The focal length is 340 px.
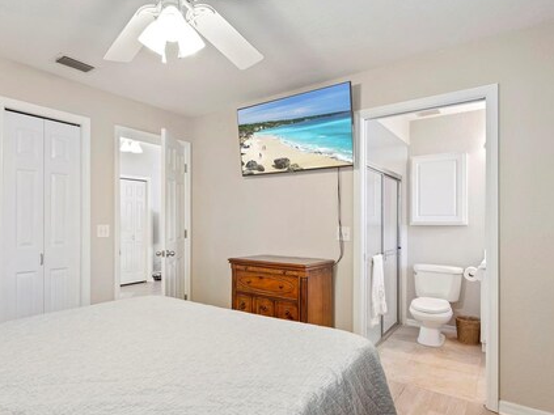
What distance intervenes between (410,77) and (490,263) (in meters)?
1.45

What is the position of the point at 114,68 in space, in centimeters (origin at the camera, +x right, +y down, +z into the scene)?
(-132, -111, 271)

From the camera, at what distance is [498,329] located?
7.71ft

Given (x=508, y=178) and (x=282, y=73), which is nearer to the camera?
(x=508, y=178)

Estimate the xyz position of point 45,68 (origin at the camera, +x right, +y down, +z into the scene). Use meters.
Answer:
(-1.86, -1.11, 2.65)

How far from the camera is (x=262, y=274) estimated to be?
2.91m

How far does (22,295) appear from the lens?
2.54 m

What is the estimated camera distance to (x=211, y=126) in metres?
3.86

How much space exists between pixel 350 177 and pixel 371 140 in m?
0.57

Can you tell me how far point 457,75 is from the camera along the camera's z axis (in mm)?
2566

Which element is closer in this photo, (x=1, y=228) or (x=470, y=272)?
(x=1, y=228)

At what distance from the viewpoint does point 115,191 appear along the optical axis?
3.20 meters

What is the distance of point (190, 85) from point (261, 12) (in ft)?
4.12

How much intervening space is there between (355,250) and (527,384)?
4.47 feet

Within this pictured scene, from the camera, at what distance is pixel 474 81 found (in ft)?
8.23

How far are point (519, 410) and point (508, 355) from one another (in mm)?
334

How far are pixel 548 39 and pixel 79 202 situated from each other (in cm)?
361

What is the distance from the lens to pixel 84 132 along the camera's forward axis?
117 inches

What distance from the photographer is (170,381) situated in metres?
1.03

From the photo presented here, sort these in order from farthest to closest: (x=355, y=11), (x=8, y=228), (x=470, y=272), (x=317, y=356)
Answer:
(x=470, y=272) → (x=8, y=228) → (x=355, y=11) → (x=317, y=356)

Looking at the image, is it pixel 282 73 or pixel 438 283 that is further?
pixel 438 283

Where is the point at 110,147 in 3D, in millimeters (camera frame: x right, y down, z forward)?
(-1598, -569, 3179)

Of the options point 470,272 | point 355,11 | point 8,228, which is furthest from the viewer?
point 470,272
